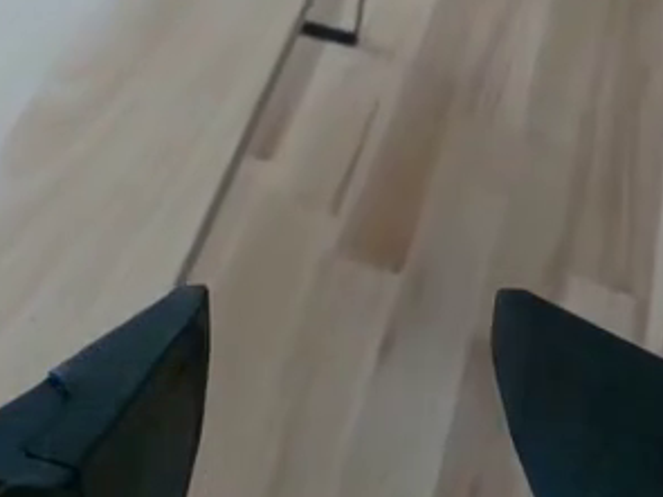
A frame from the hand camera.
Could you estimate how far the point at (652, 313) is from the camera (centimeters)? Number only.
40.2
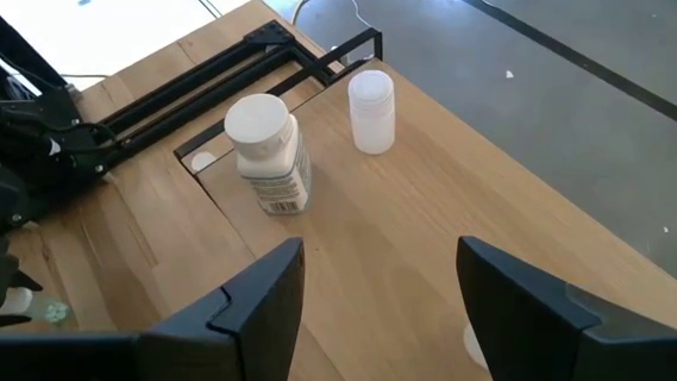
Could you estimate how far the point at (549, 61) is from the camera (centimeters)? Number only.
164.5
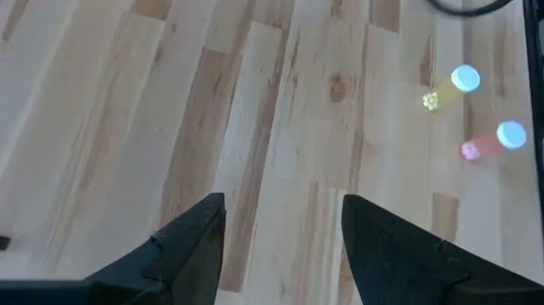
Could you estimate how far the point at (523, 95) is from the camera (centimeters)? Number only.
45.7
